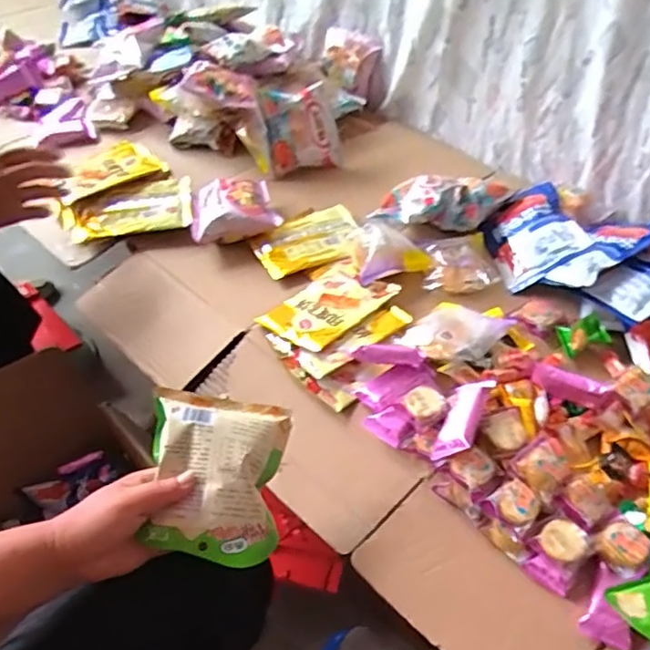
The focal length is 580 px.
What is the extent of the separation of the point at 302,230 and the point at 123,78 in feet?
1.546

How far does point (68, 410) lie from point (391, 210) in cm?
58.3

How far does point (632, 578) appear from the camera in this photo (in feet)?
1.572

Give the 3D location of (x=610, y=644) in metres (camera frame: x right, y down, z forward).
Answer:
(0.251, 0.281, 0.456)

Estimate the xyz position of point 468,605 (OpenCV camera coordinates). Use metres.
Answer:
(0.133, 0.261, 0.498)

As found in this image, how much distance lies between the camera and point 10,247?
150.0 cm

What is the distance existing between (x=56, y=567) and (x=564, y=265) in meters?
0.647

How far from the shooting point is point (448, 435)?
22.02 inches

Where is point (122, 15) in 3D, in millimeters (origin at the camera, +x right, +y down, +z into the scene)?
(-404, -614, 1334)

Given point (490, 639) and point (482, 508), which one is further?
point (482, 508)

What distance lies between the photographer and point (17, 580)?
1.448ft

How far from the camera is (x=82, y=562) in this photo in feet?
1.531

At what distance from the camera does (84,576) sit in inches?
18.55

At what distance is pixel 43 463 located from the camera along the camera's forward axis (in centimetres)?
95.2

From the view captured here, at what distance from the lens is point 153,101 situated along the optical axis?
3.340ft

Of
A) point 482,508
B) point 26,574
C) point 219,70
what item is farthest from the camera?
point 219,70

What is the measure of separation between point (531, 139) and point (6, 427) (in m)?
0.906

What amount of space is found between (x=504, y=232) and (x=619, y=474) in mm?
379

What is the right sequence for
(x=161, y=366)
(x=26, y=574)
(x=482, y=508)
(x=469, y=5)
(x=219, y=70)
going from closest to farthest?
1. (x=26, y=574)
2. (x=482, y=508)
3. (x=161, y=366)
4. (x=469, y=5)
5. (x=219, y=70)

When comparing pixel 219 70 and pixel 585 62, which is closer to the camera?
pixel 585 62

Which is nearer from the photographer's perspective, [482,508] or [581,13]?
[482,508]

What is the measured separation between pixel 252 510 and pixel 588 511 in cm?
31.7

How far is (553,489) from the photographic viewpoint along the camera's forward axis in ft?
1.715
